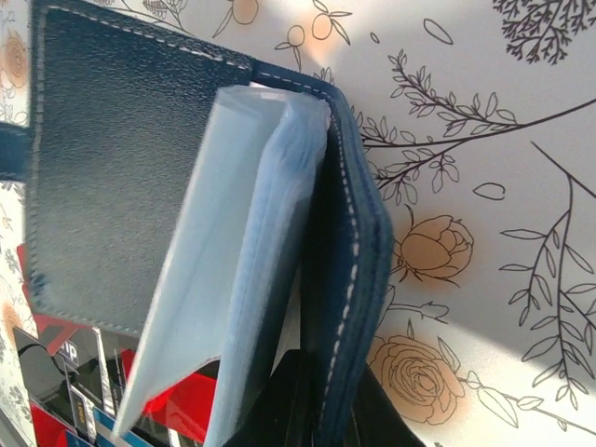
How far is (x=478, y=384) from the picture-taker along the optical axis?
0.10 m

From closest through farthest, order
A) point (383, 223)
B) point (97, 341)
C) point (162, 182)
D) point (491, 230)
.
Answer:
point (383, 223) → point (491, 230) → point (162, 182) → point (97, 341)

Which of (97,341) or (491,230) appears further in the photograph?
(97,341)

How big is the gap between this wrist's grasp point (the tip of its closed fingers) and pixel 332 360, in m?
0.03

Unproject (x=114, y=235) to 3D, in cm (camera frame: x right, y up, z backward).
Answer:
(-5.5, -0.3, -12.2)

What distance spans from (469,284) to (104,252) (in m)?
0.10

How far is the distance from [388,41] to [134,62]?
2.59 inches

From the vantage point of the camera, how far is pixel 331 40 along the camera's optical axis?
0.11m

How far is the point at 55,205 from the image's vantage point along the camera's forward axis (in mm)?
119

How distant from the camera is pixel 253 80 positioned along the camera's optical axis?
10.7cm

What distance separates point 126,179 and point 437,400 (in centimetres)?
10.8

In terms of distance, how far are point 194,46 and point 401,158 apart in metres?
0.06

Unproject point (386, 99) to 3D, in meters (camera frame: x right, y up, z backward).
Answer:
(0.023, 0.032, -0.102)

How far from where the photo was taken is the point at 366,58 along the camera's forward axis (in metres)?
0.10

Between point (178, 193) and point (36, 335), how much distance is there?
24.5 centimetres

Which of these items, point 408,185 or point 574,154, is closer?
point 574,154

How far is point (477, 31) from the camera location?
0.282 feet

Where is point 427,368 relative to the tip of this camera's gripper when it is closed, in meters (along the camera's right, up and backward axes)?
(0.029, -0.005, -0.014)

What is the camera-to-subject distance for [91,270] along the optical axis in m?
0.13

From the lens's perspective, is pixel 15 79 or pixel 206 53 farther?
pixel 15 79

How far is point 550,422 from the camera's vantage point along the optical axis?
0.09 m

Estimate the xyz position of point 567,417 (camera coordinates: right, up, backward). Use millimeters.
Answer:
(63, -45, -89)

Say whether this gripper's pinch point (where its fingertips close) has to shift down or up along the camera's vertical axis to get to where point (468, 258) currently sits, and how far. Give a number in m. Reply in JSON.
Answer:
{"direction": "up", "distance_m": 0.026}

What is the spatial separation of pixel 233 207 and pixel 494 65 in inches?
2.72

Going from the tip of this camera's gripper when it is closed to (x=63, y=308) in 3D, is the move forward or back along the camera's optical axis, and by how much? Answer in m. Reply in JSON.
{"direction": "forward", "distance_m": 0.035}

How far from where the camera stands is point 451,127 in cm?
9.3

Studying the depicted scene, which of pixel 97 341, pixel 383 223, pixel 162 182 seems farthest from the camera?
pixel 97 341
